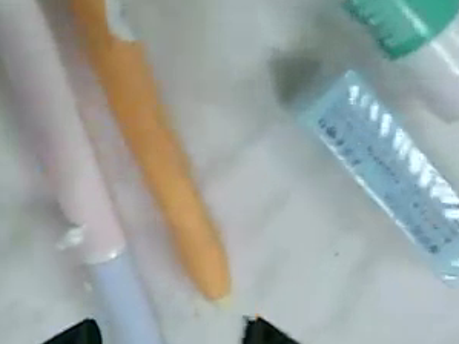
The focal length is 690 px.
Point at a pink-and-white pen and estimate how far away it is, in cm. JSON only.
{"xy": [14, 14], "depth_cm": 15.5}
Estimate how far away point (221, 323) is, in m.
0.187
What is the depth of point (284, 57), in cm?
17.0
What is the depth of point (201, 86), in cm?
17.0
